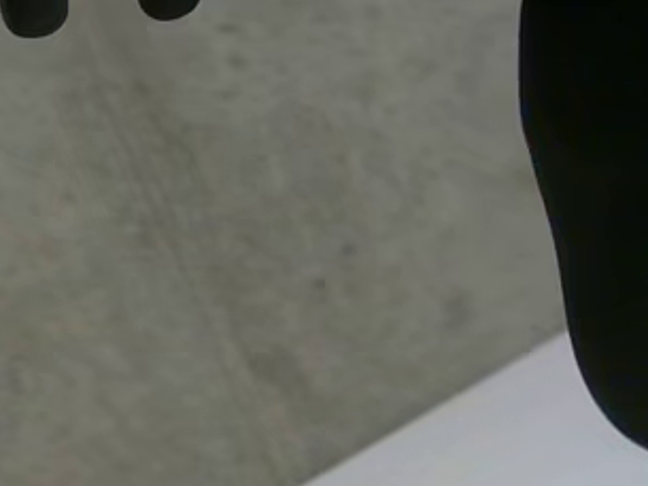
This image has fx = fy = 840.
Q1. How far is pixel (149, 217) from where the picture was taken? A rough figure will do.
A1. 27 inches

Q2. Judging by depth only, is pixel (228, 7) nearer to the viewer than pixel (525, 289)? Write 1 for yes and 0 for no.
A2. 1

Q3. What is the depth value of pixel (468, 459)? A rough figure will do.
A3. 25 inches

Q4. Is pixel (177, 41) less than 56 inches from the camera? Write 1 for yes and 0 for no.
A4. 1

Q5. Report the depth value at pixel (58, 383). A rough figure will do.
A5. 25 inches

